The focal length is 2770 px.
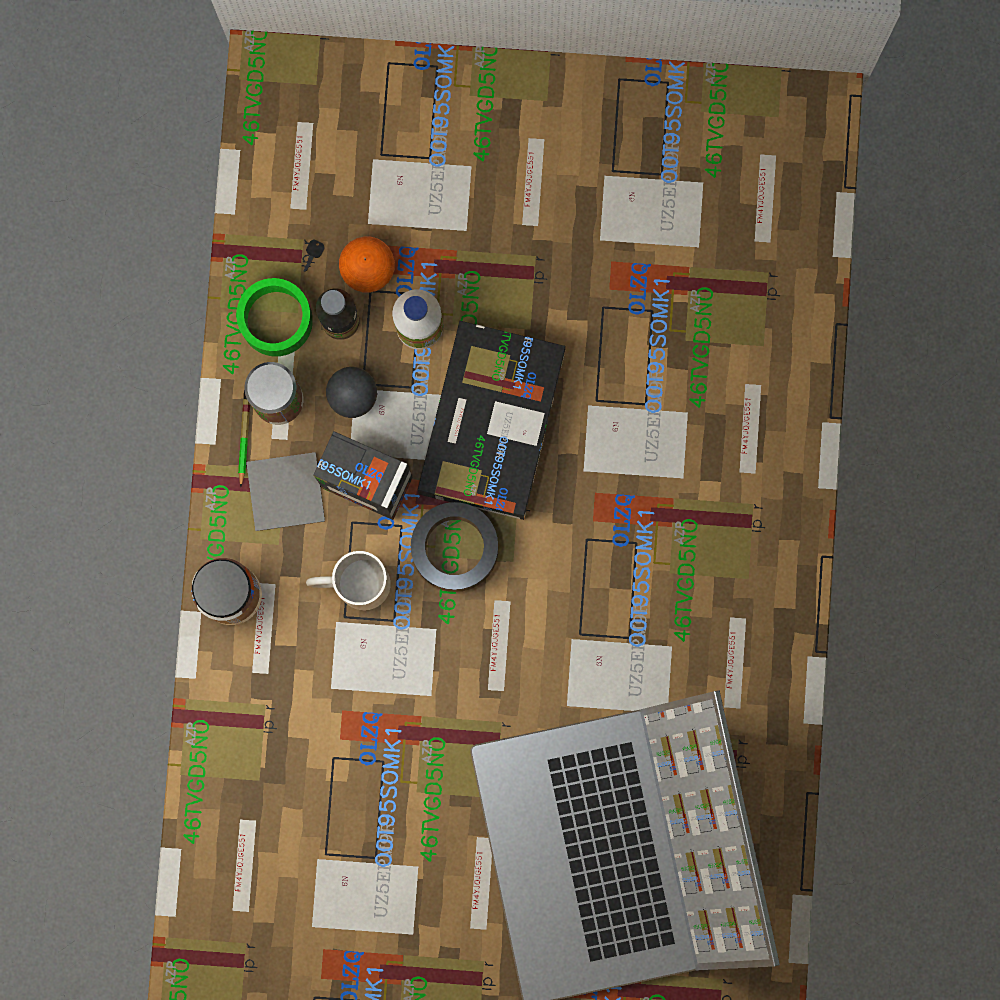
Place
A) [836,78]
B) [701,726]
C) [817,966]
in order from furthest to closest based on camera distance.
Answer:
[817,966]
[836,78]
[701,726]

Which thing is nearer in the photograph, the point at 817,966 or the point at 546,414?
the point at 546,414

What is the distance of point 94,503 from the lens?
4.514m

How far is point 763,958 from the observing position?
132.97 inches

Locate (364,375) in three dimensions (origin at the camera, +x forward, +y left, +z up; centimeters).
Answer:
(358.2, 17.5, 16.1)

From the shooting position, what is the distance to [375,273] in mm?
3588

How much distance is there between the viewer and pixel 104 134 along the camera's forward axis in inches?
180.12

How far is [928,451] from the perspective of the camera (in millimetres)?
4510

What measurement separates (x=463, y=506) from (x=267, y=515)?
260 mm

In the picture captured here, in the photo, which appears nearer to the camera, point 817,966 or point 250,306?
point 250,306

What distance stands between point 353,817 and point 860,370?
4.503 ft

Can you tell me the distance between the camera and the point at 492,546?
356.5 cm

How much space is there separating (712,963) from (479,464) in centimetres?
70.0

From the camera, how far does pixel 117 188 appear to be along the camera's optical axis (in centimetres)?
456.6

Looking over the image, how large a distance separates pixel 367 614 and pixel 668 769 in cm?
44.0

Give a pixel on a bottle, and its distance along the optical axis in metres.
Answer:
(337, 314), 3.510 metres

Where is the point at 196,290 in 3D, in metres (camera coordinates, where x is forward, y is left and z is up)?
(4.548, 0.498, 0.344)

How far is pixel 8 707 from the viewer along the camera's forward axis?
14.704 feet

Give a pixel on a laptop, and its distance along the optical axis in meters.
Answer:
(623, 850), 3.559 meters
